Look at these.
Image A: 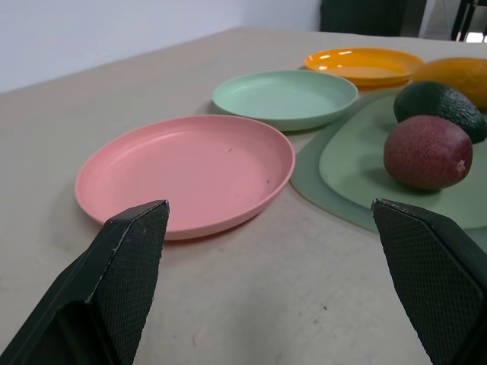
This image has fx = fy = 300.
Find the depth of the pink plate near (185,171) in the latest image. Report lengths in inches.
approximately 11.3 in
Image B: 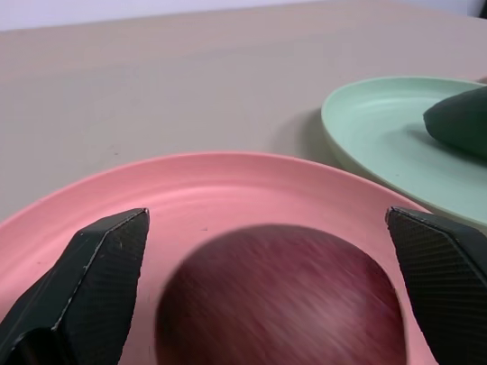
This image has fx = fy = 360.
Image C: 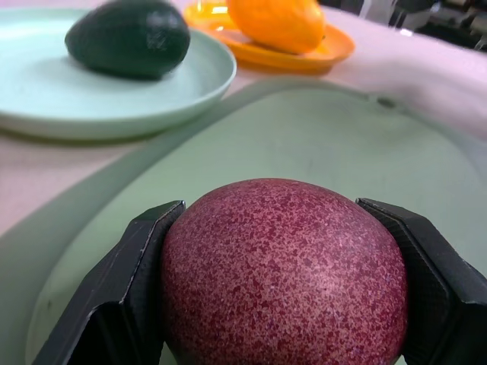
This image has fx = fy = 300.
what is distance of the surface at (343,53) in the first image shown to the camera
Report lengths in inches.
approximately 21.8 in
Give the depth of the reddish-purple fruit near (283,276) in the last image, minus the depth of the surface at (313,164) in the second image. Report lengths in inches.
-4.8 in
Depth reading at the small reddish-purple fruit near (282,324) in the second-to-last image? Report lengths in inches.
approximately 2.8 in
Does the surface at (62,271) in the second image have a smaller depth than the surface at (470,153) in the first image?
yes
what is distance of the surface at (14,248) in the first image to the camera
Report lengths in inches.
approximately 8.6 in
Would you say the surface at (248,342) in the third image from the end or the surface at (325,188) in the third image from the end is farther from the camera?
the surface at (325,188) in the third image from the end
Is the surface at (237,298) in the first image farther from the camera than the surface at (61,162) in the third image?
yes
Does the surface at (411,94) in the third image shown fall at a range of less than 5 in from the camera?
no
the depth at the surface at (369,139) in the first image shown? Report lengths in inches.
approximately 12.2 in
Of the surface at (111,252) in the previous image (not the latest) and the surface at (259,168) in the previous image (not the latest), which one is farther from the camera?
the surface at (259,168) in the previous image (not the latest)
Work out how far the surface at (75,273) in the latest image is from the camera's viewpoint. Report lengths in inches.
approximately 4.1 in
